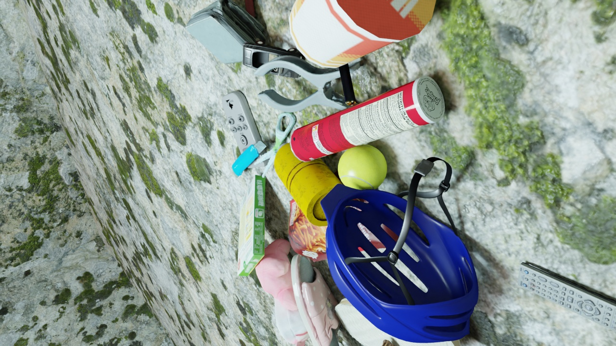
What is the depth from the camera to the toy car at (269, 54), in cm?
65.3
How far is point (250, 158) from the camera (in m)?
0.842
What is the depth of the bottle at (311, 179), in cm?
66.7
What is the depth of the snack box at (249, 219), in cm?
88.6
